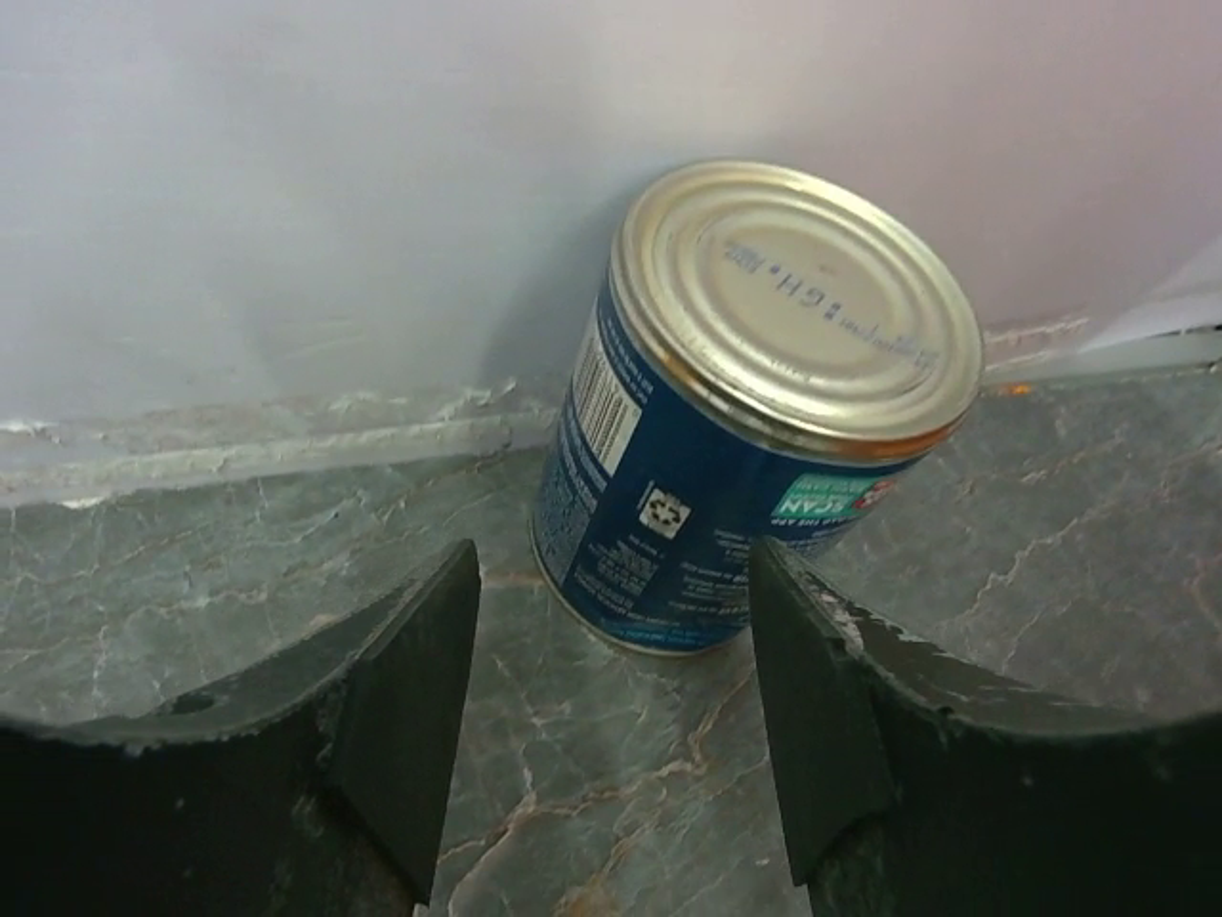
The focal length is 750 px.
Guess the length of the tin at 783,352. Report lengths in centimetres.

13.1

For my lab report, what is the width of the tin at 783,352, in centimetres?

7.6

